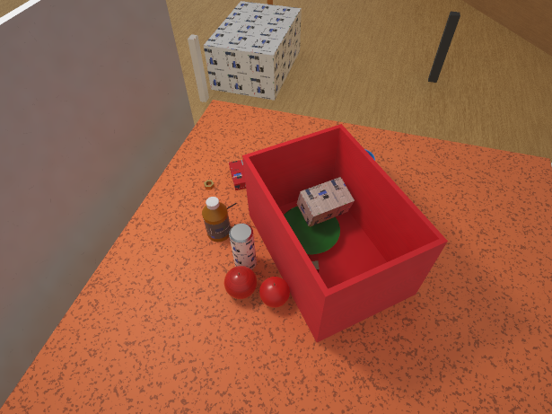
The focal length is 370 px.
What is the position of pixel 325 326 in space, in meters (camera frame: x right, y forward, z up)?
(0.098, 0.741, -0.236)

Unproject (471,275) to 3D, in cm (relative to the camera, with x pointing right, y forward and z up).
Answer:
(46.8, 89.0, -16.3)

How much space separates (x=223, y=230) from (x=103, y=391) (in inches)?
16.30

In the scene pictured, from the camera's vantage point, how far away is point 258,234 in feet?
3.198

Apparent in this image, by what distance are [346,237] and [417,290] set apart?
213mm

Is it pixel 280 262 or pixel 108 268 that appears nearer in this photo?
pixel 280 262

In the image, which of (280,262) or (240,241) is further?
(280,262)

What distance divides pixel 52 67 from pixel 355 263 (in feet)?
2.646

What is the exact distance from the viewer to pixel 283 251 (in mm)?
794

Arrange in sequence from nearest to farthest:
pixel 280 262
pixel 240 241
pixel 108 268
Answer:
1. pixel 240 241
2. pixel 280 262
3. pixel 108 268

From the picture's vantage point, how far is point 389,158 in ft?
3.760

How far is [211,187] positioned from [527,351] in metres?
0.847

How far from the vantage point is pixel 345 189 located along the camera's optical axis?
36.93 inches

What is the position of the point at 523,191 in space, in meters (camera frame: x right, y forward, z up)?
(0.703, 1.052, 0.043)

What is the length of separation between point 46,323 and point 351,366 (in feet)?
2.474

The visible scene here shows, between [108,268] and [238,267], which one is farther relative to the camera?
[108,268]

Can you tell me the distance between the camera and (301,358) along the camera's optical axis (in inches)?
30.57

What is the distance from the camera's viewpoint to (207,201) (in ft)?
2.901

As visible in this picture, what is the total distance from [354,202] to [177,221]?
0.472 metres

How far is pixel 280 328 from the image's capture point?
0.818 m

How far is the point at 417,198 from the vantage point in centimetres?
104.4

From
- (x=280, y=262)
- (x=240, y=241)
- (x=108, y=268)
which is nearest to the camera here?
(x=240, y=241)

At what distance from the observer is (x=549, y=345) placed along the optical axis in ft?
2.571
